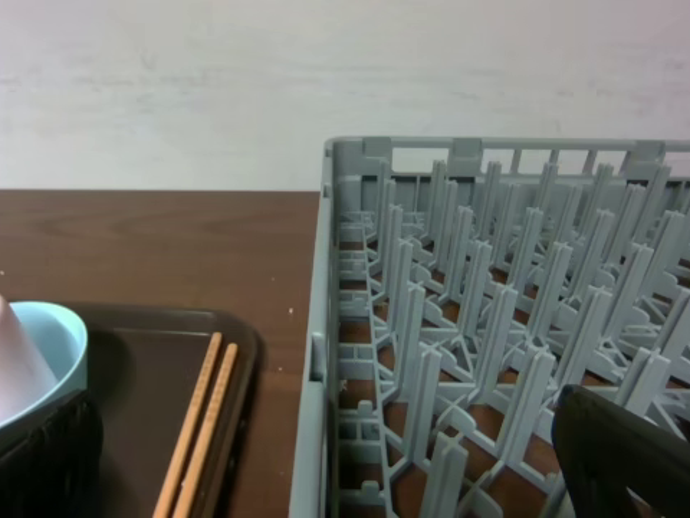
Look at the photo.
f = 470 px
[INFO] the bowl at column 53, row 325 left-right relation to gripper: Left
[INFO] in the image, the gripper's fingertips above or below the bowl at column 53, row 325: Below
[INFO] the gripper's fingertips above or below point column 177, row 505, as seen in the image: Above
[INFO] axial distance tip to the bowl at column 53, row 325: 7.7 in
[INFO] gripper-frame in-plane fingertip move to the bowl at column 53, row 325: Left: 7.1 in, down: 4.0 in
